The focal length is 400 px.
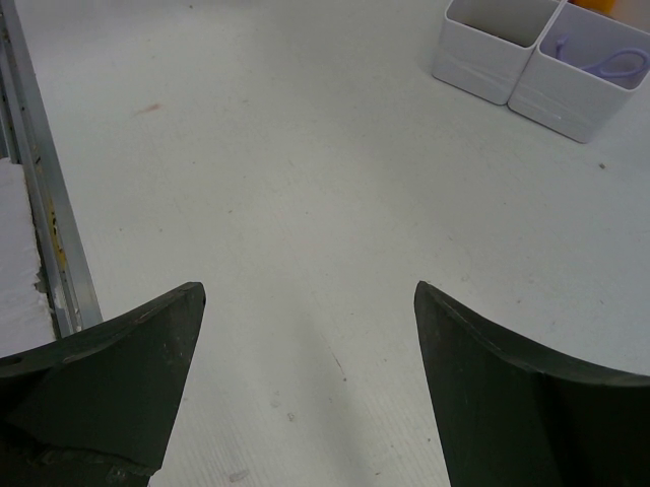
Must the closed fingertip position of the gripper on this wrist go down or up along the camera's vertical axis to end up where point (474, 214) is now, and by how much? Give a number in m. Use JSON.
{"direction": "up", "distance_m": 0.049}

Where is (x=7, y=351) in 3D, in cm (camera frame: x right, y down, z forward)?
(-25.4, 8.2, 31.5)

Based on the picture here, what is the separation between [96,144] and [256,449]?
0.346 metres

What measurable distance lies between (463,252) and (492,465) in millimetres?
283

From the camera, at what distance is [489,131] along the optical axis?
413 millimetres

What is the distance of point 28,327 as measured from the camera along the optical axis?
0.323m

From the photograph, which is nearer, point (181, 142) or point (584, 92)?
point (584, 92)

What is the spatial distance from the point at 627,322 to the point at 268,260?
29.9 cm

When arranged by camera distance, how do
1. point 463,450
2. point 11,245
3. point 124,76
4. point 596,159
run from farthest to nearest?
1. point 124,76
2. point 596,159
3. point 11,245
4. point 463,450

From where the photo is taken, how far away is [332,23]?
50.0 centimetres

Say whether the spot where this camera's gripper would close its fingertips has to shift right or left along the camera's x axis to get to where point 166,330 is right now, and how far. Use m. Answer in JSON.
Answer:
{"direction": "left", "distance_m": 0.041}

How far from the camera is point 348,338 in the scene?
0.317m

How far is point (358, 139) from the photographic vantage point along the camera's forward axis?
0.411m

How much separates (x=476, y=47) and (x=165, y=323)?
40.3 centimetres

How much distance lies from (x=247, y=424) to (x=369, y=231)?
18.8 cm

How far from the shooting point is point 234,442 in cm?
28.4

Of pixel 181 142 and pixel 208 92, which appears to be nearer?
pixel 181 142

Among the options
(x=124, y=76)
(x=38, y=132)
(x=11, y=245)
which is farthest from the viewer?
(x=124, y=76)

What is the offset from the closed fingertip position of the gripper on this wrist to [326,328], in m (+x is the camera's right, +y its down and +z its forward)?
(0.007, 0.047, 0.172)

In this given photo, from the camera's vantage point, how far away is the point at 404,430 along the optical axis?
0.934 feet

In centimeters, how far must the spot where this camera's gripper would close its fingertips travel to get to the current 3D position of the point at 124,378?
7.1

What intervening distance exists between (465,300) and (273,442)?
0.612 ft

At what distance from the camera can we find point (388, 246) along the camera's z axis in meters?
0.354

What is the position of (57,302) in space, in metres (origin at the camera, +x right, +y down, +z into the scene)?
(-0.233, 0.046, 0.342)

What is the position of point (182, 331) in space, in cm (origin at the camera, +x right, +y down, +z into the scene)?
(-4.7, 2.7, 13.0)

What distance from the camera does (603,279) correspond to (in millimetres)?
335

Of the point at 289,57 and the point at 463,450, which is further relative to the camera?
the point at 289,57
